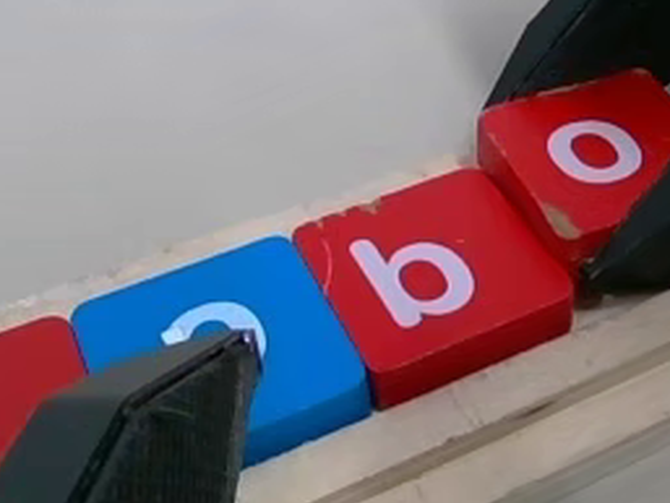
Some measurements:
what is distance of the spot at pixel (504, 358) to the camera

13.9 centimeters

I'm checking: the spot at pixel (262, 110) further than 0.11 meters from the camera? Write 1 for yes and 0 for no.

1

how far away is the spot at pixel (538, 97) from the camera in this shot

15.9 centimeters

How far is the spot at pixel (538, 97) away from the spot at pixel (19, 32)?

11.0 centimeters

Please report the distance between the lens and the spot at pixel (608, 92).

15.9 centimeters

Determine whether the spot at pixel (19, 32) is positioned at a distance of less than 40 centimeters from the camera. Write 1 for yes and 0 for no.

1

